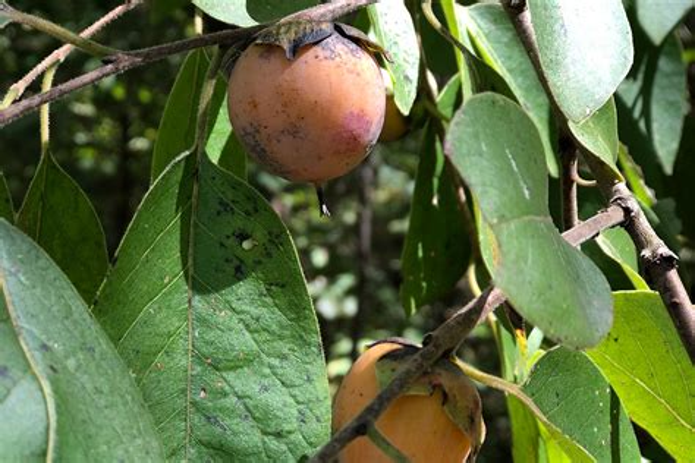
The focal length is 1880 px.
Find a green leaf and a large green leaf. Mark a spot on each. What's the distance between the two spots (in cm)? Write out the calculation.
Green leaf: pixel (217, 320), depth ≈ 43.8 cm
Large green leaf: pixel (527, 223), depth ≈ 36.7 cm
Offset in the image plane ≈ 6.9 cm
Depth offset = 43.8 − 36.7 = 7.1 cm
Total distance = √(offset in the image plane² + depth offset²) = √(6.9² + 7.1²) = 9.9 cm
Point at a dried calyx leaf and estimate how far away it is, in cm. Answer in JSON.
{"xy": [311, 35], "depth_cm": 42.1}
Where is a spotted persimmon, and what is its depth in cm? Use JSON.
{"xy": [308, 104], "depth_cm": 41.5}
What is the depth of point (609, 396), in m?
0.45
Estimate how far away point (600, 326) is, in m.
0.37
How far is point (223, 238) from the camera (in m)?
0.45
